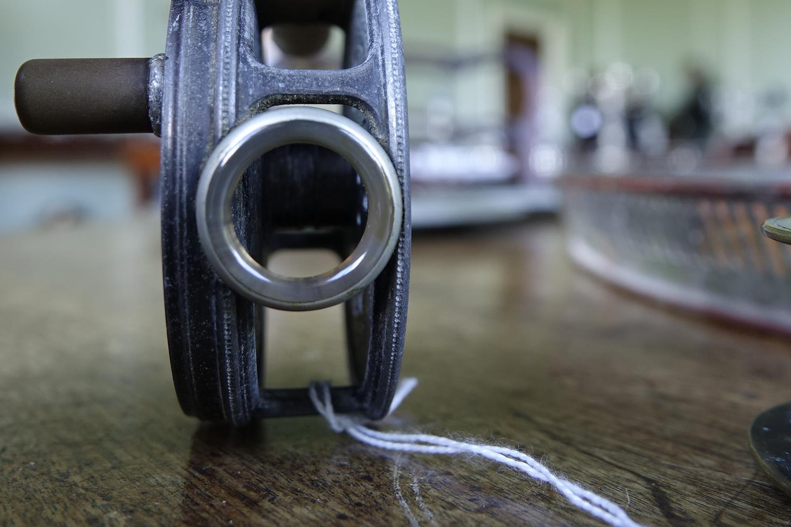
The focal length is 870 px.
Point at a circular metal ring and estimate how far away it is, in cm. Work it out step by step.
Location: (248, 154)
Endpoints: (196, 212), (400, 201)
Span in pixels = √((400 − 196)² + (212 − 201)²) = 204 px
Actual span ≈ 3.0 cm
Distance from the camera = focal length × actual span / span in pixels = 870 × 3.0 / 204 = 12.8 cm
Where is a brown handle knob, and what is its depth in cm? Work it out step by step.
Location: (83, 95)
Endpoints: (15, 94), (147, 95)
Span in pixels = √((147 − 15)² + (95 − 94)²) = 132 px
Actual span ≈ 2.2 cm
Distance from the camera = focal length × actual span / span in pixels = 870 × 2.2 / 132 = 14.5 cm
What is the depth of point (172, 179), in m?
0.130
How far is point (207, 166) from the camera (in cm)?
12.7
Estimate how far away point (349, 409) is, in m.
0.156
